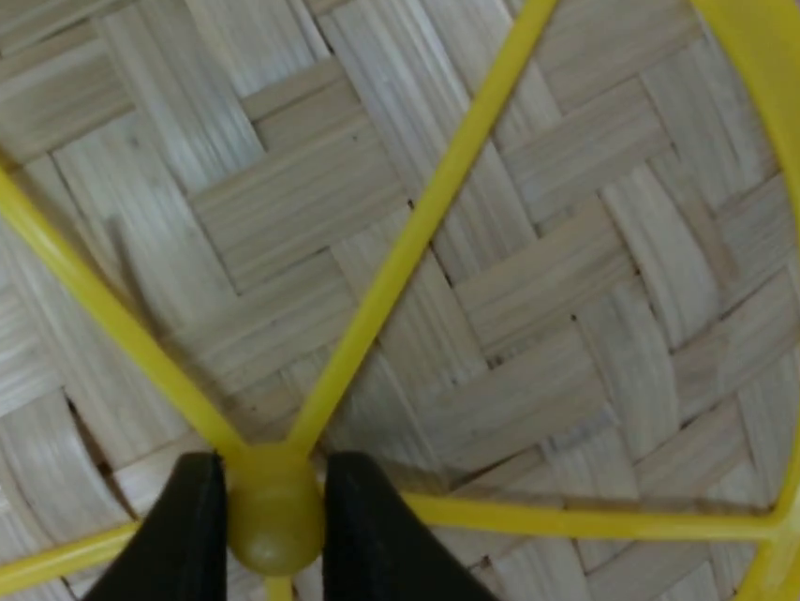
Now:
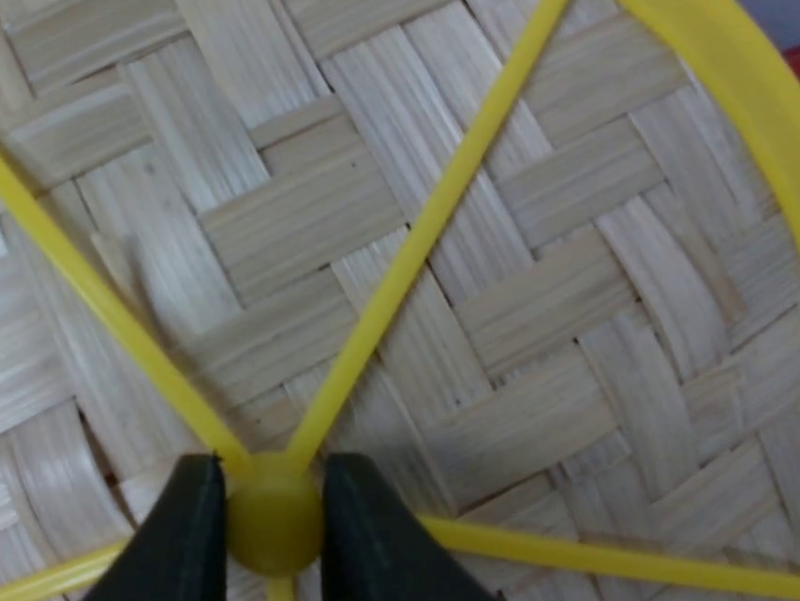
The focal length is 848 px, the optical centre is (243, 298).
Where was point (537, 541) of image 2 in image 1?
moved
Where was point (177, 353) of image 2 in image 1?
moved
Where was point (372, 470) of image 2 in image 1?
on the gripper
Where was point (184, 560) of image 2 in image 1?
on the gripper
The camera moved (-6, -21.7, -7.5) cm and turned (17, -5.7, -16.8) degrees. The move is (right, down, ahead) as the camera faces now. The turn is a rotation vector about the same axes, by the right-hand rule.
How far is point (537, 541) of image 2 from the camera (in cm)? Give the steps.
In image 1: it moved, so can't triangulate
Depth by eye ≈ 12.1 cm
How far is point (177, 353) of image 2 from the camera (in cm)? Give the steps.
In image 1: it moved, so can't triangulate
Depth by eye ≈ 13.3 cm
